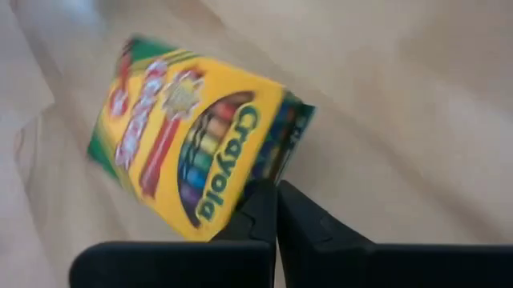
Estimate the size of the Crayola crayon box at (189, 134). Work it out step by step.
Real size ≈ 6.9 cm
Edge pixels: (151, 207), (227, 64)
Size in the image = sqrt((227 - 151)^2 + (207 - 64)^2) = 162 px
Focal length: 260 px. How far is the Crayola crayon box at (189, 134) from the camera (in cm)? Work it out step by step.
Depth = focal length * real size / size in the image = 260 * 6.9 / 162 = 11.1 cm
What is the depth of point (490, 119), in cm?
11.7
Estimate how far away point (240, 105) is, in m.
0.101
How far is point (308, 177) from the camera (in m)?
0.130
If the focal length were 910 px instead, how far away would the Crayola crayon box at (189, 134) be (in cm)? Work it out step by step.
Depth = focal length * real size / size in the image = 910 * 6.9 / 162 = 38.8 cm
